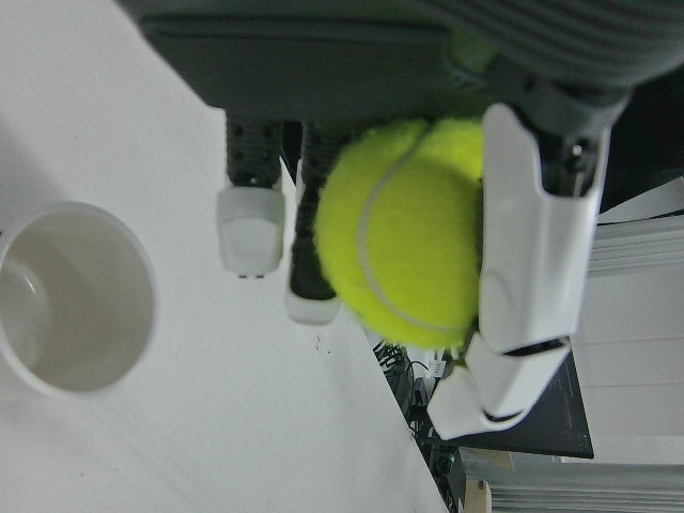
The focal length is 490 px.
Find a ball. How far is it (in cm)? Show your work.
Location: (398, 227)
Opposite edges: (394, 341), (400, 122)
Size in pixels = √((400 - 394)² + (341 - 122)²) = 219 px
Real size ≈ 5.2 cm
Distance = focal length · real size / size in pixels = 490 · 5.2 / 219 = 11.6 cm
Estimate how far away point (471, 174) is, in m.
0.105
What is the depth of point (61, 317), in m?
0.279
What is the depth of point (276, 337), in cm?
56.0
